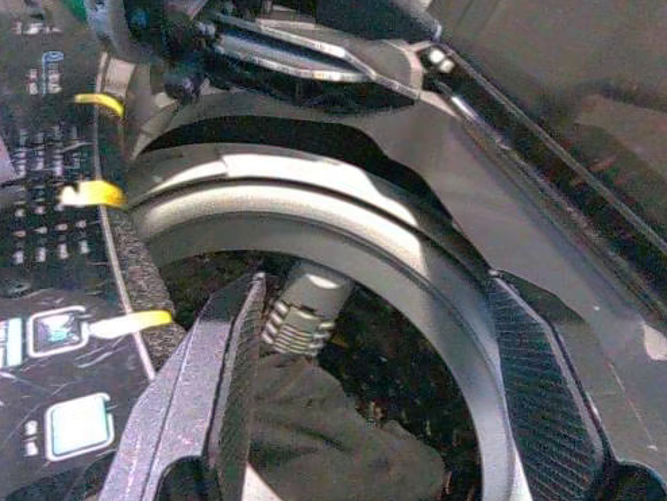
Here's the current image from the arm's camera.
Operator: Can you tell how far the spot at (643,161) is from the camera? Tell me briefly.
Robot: Looking through the camera, the spot at (643,161) is about 36.1 cm away.
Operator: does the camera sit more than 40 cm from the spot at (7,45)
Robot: No.
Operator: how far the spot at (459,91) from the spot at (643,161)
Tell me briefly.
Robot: The real-world distance between the spot at (459,91) and the spot at (643,161) is approximately 17.7 cm.
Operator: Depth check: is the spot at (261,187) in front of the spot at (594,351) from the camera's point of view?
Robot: No.
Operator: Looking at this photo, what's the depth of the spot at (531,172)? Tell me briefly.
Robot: In camera coordinates, the spot at (531,172) has a depth of 41.9 cm.
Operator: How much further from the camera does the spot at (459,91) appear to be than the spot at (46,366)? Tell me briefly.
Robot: In this image, the spot at (459,91) is behind the spot at (46,366) by roughly 31.8 cm.
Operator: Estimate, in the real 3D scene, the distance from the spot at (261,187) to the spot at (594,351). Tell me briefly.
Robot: Taking depth into account, the spot at (261,187) and the spot at (594,351) are 47.0 cm apart.
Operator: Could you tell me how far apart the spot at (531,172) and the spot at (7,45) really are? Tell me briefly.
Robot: distance from the spot at (531,172) to the spot at (7,45) is roughly 36.5 cm
